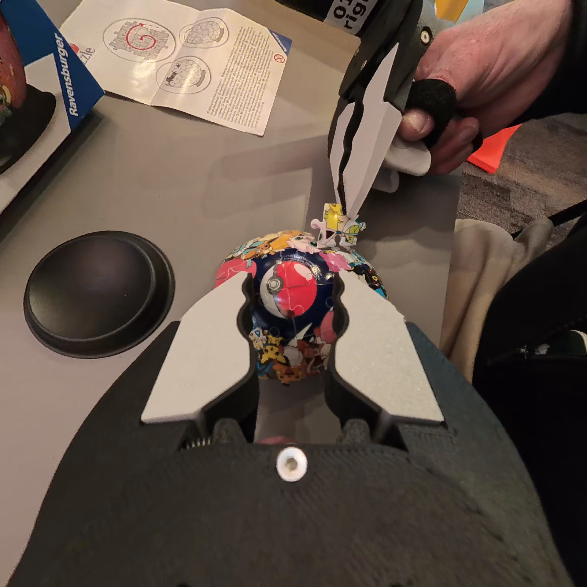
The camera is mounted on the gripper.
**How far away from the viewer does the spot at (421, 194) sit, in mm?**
Approximately 239 millimeters.

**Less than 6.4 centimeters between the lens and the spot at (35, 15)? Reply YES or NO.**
NO.

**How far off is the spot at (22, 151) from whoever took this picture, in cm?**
Approximately 16.5 centimeters.

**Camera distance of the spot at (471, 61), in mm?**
Approximately 153 millimeters.

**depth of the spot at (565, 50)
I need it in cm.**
Approximately 16.3 centimeters.

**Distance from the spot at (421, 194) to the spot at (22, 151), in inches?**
Approximately 12.4 inches.

